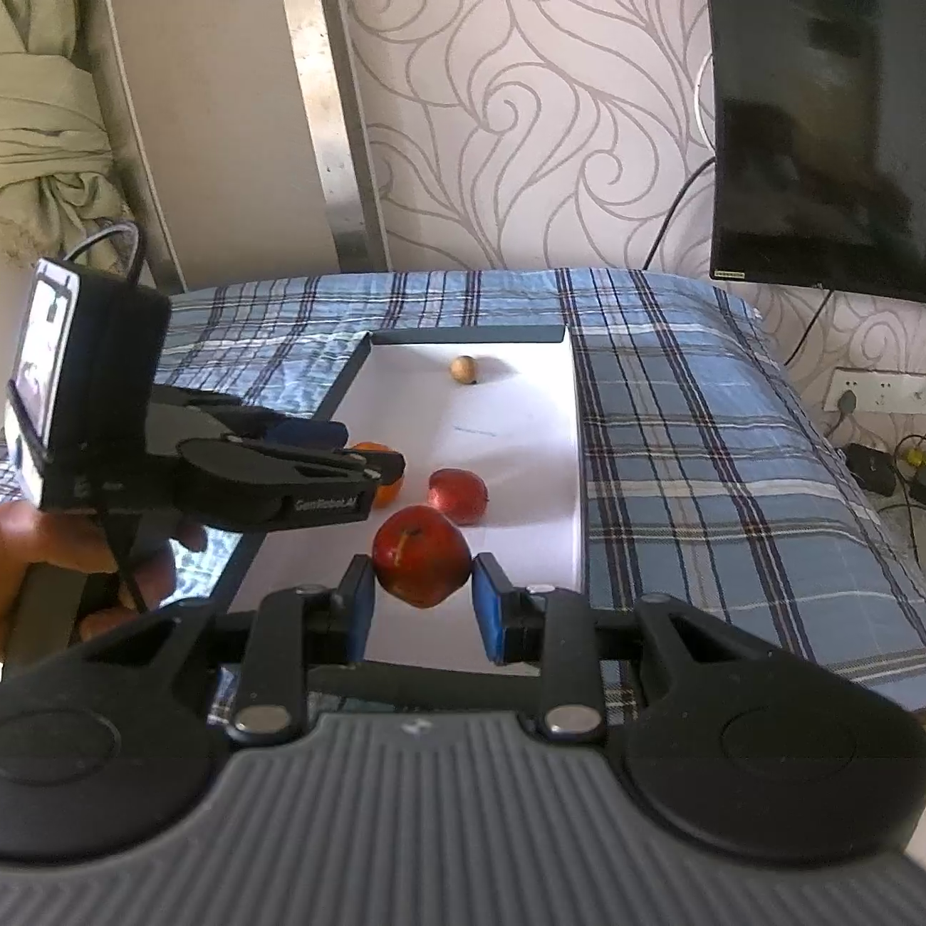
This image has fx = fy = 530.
The estimated distance from the red fruit @ x=420, y=554 to the crinkled blue plaid cotton cloth @ x=721, y=503 is twenty-four centimetres.
The distance between the camera and the shallow white tray comes out to thirty-seven centimetres.
Looking through the camera, the red fruit @ x=420, y=554 is about thirteen centimetres away.
